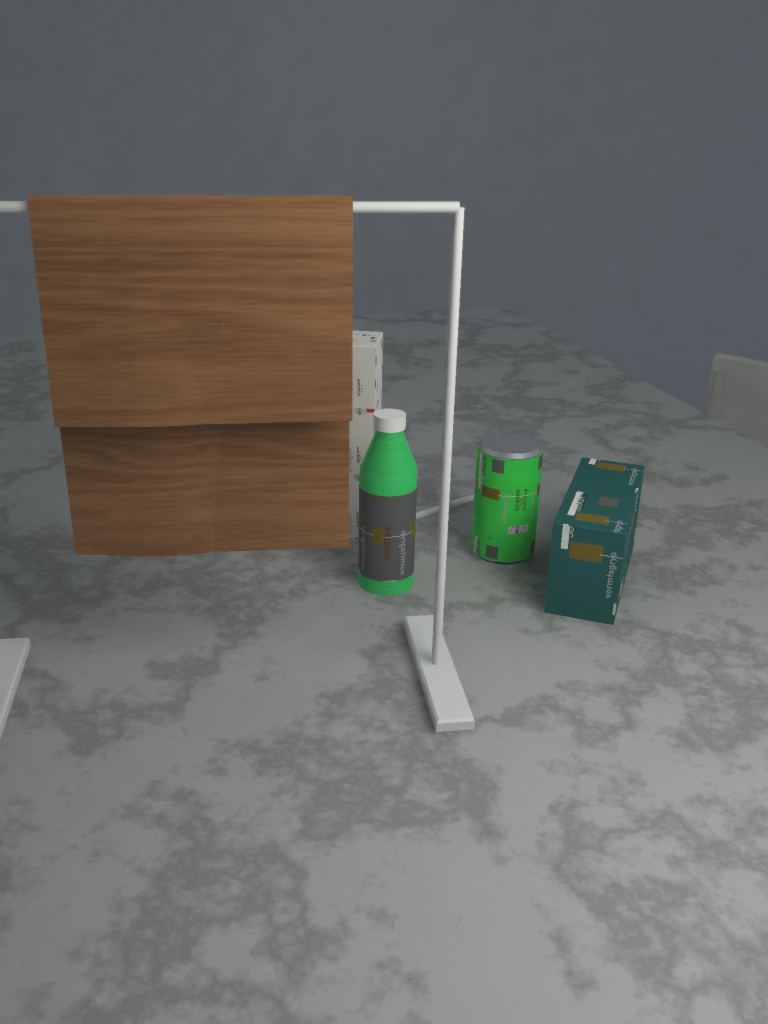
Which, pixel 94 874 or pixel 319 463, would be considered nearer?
pixel 94 874

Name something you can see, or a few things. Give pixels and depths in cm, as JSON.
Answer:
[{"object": "box", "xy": [593, 540], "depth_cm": 90.2}]

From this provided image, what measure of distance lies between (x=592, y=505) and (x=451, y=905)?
436 mm

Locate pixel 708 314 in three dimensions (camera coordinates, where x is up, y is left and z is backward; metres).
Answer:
(0.698, -1.146, -3.561)

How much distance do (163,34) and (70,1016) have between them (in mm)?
3048

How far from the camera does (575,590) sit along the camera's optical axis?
0.928 metres

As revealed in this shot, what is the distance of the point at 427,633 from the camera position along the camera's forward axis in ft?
2.909

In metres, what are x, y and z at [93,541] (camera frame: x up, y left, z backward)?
(-0.023, 0.222, -0.771)

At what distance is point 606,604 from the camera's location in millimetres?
923

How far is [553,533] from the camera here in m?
0.912

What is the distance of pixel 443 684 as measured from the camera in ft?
2.677

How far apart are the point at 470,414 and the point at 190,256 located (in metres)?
0.830

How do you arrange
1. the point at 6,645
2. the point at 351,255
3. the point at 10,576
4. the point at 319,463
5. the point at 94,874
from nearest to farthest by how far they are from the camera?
the point at 94,874 < the point at 351,255 < the point at 319,463 < the point at 6,645 < the point at 10,576

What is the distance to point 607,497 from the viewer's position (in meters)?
0.962

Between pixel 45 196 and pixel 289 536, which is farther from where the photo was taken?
pixel 289 536

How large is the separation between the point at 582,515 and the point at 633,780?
27.2 centimetres

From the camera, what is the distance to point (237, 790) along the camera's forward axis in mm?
712

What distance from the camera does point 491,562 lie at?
1038 mm
